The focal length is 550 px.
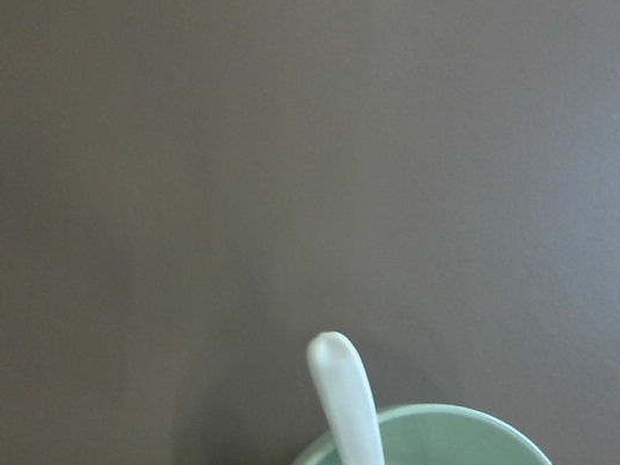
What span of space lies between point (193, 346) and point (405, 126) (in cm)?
14.4

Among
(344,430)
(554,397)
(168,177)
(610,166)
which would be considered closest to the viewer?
(344,430)

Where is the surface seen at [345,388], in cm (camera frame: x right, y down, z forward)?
(1.5, 6.7, 23.1)

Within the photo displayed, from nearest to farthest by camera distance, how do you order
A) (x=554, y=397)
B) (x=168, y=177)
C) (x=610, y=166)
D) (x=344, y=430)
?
(x=344, y=430), (x=168, y=177), (x=554, y=397), (x=610, y=166)

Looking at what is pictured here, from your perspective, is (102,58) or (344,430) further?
(102,58)

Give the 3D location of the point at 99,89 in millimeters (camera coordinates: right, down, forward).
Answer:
(-89, -61, 238)

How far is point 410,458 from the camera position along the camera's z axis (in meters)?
0.227

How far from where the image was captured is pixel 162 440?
225 millimetres

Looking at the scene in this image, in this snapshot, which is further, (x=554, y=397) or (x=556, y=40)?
(x=556, y=40)

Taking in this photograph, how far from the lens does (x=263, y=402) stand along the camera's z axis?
236 millimetres

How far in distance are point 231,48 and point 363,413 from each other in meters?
0.172

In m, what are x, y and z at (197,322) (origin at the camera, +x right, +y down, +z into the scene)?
(-0.048, 0.038, 0.234)

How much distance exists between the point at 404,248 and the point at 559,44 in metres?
0.148

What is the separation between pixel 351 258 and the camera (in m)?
0.254

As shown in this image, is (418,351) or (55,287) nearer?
(55,287)

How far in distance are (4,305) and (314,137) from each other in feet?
0.484

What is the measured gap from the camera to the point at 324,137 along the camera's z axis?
258mm

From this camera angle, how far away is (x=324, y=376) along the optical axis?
0.235 meters

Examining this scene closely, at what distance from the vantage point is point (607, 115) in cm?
29.9

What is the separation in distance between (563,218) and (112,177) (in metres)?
0.222

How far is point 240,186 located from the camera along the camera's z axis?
0.808ft

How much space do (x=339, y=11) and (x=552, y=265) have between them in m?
0.167

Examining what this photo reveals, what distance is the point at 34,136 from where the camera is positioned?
23.0cm
